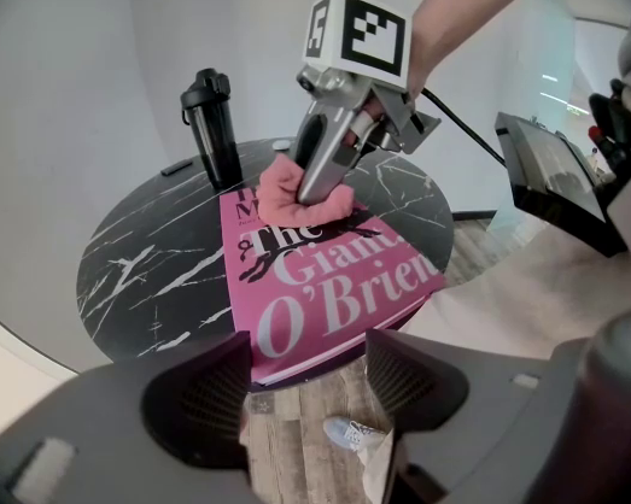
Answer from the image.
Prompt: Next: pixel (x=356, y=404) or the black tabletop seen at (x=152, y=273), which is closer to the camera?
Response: The black tabletop seen at (x=152, y=273).

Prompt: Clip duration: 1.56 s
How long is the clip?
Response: The clip lasts 1.56 s.

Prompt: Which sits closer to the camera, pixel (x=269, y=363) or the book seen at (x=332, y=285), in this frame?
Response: Pixel (x=269, y=363).

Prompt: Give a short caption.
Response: Gripper holding pink cloth over a book

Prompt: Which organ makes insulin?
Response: The pancreas

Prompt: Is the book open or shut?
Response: Shut

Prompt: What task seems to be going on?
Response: Wiping a book with a cloth

